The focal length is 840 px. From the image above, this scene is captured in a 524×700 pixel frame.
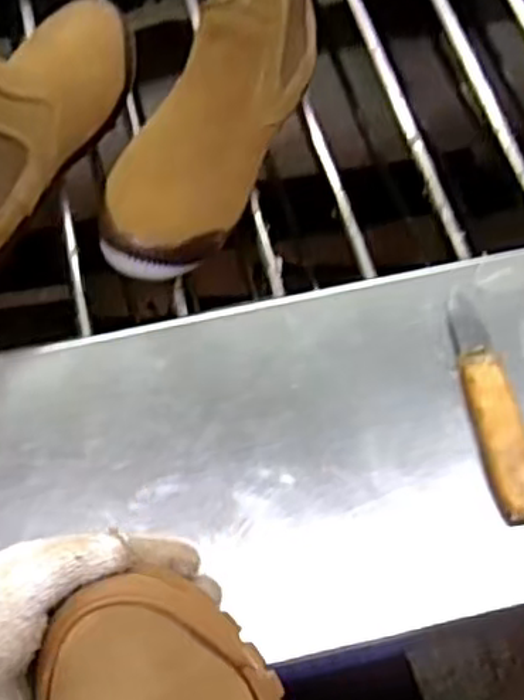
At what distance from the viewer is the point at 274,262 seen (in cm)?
64.3

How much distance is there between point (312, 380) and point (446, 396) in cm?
8.6

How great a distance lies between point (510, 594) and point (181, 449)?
21.2 centimetres

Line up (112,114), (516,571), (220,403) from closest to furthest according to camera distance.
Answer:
(516,571)
(220,403)
(112,114)

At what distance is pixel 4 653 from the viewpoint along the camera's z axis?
36.2 cm

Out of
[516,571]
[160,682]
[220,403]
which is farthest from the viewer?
[220,403]

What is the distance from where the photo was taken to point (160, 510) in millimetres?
492

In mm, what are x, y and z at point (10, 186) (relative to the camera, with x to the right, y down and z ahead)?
(-174, -111, 591)

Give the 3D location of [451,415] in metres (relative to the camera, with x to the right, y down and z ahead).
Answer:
(0.119, 0.043, 0.539)

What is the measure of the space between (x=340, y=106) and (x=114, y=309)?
428 mm

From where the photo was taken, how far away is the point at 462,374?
0.55 metres

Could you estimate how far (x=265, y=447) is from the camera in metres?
0.52

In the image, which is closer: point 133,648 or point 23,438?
point 133,648

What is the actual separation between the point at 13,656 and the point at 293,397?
24.7 cm

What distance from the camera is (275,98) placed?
2.133ft

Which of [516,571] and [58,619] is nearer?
[58,619]

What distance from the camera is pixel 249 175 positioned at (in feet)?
2.11

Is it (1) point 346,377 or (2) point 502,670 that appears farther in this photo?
(2) point 502,670

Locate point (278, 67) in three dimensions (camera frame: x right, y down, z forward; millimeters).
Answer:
(10, -200, 641)

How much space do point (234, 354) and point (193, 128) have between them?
0.17 m

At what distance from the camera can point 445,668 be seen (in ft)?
3.76

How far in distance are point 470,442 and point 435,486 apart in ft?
0.12

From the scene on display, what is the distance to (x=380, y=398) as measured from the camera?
541 millimetres
